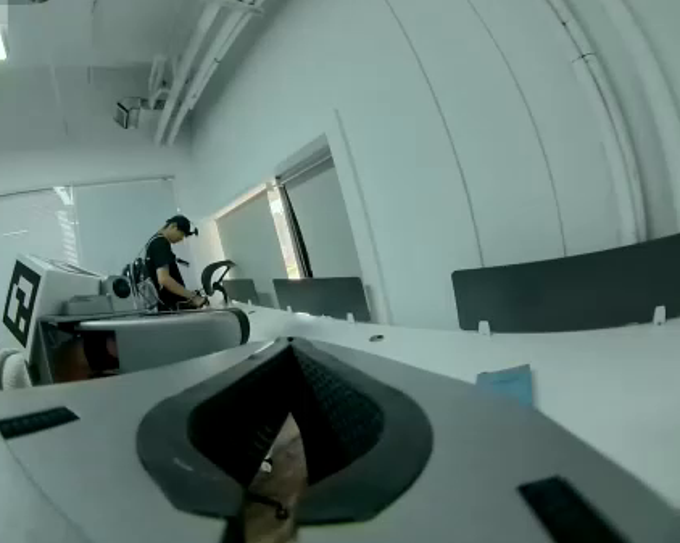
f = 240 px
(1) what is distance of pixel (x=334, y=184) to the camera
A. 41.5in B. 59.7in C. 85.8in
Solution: B. 59.7in
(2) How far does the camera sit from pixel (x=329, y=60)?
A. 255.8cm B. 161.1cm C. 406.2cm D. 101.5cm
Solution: D. 101.5cm
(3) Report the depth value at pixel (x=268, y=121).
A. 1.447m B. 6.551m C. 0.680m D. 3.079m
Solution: A. 1.447m
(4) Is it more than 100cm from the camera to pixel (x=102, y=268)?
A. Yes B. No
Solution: A. Yes
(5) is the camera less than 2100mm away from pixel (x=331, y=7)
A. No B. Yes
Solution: B. Yes
